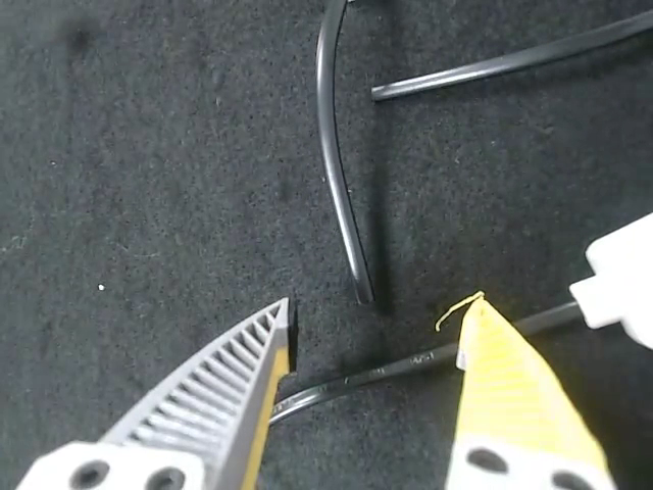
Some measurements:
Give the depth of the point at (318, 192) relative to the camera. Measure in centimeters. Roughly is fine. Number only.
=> 15
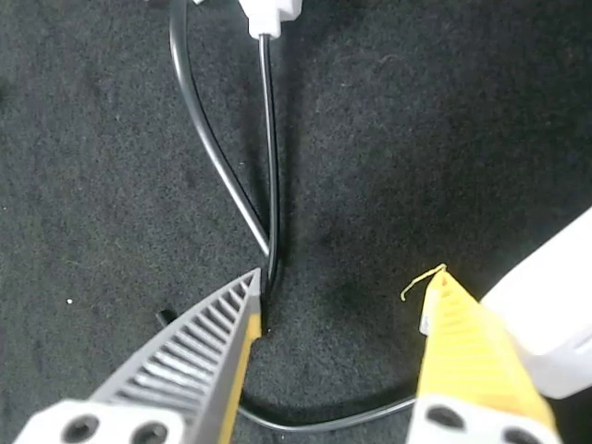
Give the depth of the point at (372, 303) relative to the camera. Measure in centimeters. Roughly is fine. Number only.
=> 14
